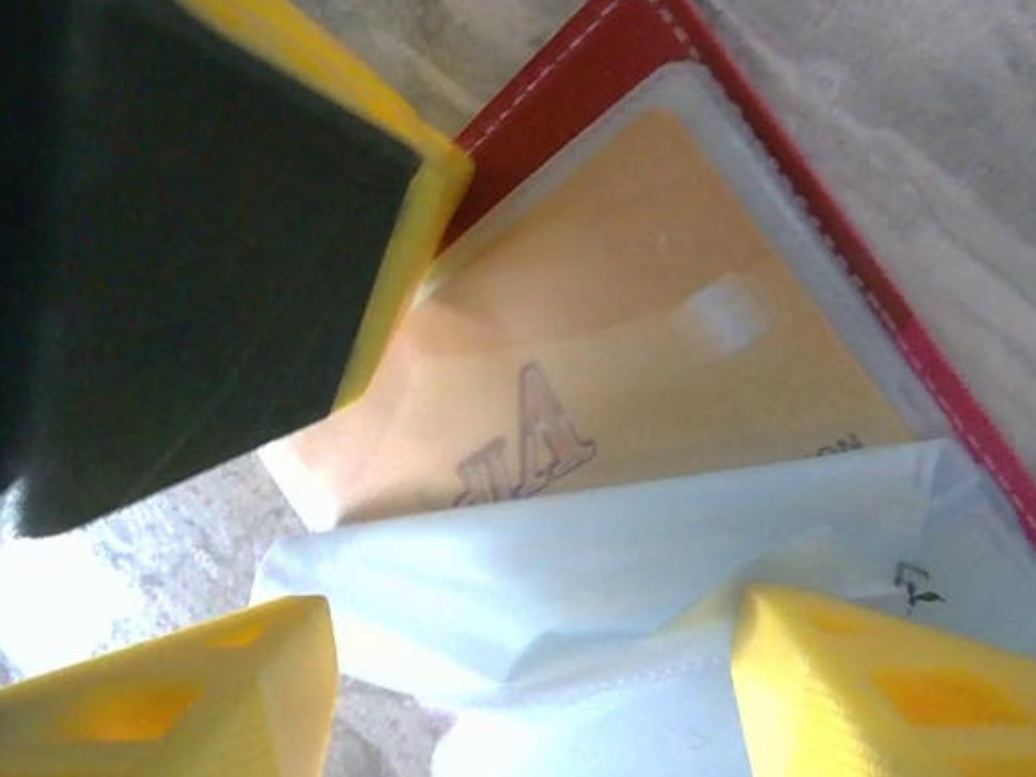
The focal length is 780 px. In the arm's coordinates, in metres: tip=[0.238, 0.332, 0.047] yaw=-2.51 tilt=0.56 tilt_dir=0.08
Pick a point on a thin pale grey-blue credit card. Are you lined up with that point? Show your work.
Thin pale grey-blue credit card: pixel (682, 532)
Spot straight below the gripper: (608, 550)
Offset right in the picture ~ 0.011 m
Offset up in the picture ~ 0.005 m
Picture right, in the arm's axes = (cos(yaw), sin(yaw)) = (cos(-2.51), sin(-2.51)) = (-0.807, -0.590)
Picture up, in the arm's axes = (-sin(yaw), cos(yaw)) = (0.590, -0.807)
Move = offset right * picture right + offset up * picture up = 0.011 * (-0.807, -0.590) + 0.005 * (0.590, -0.807) = (-0.006, -0.011) m
Goal = tip + move = (0.238, 0.332) + (-0.006, -0.011) = (0.232, 0.321) m
Length of the move = sqrt((-0.006)**2 + (-0.011)**2) = 0.013 m
Lined up (within 0.02 m)? 0.013 < 0.02, so yes
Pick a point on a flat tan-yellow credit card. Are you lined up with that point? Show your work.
Flat tan-yellow credit card: pixel (622, 313)
Spot straight below the gripper: (608, 550)
Offset right in the picture ~ 0.001 m
Offset up in the picture ~ 0.035 m
Picture right, in the arm's axes = (cos(yaw), sin(yaw)) = (cos(-2.51), sin(-2.51)) = (-0.807, -0.590)
Picture up, in the arm's axes = (-sin(yaw), cos(yaw)) = (0.590, -0.807)
Move = offset right * picture right + offset up * picture up = 0.001 * (-0.807, -0.590) + 0.035 * (0.590, -0.807) = (0.020, -0.029) m
Goal = tip + move = (0.238, 0.332) + (0.020, -0.029) = (0.258, 0.303) m
Length of the move = sqrt(0.020**2 + (-0.029)**2) = 0.035 m
Lined up (within 0.02 m)? 0.035 >= 0.02, so no
